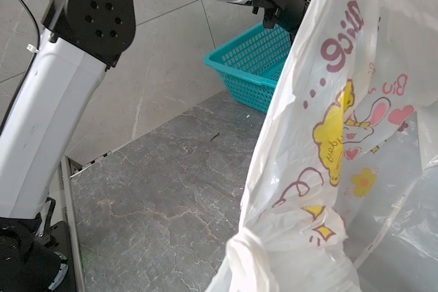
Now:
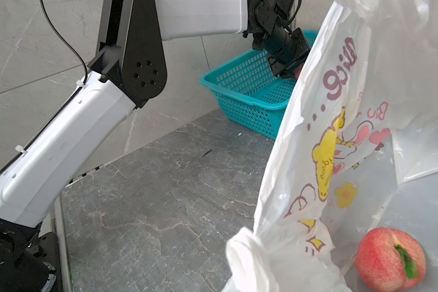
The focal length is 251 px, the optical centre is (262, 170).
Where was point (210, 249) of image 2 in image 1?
[220, 237]
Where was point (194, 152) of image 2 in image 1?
[201, 136]
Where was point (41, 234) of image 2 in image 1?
[52, 223]
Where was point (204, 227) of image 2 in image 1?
[213, 215]
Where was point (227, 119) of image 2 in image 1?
[234, 100]
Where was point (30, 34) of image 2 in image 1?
[26, 17]
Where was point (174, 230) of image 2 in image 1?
[183, 218]
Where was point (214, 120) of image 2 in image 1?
[221, 102]
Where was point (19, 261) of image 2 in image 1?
[28, 254]
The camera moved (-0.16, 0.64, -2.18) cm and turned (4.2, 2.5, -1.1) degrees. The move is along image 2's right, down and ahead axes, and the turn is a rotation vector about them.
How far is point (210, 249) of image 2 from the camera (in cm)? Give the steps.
Match in image 1: (220, 237)
Lens distortion: small, but non-square pixels can throw off triangulation
Estimated depth ≈ 37.8 cm
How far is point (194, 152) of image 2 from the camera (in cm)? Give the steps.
Match in image 1: (201, 136)
Lens distortion: small
With the camera's turn undone = (201, 136) rotated by (-4.2, -2.5, 1.1) degrees = (190, 153)
Shift in x = 190 − 194 = -4 px, too small to triangulate
Estimated depth ≈ 55.6 cm
